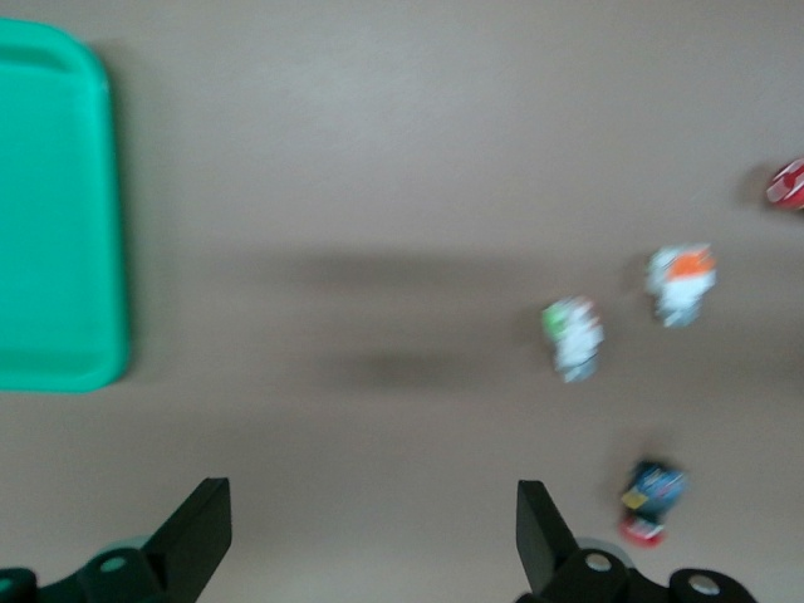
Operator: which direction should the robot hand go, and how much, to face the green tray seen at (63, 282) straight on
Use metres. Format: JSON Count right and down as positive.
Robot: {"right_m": -0.266, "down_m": -0.062}
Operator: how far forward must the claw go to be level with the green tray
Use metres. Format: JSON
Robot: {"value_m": 0.231}
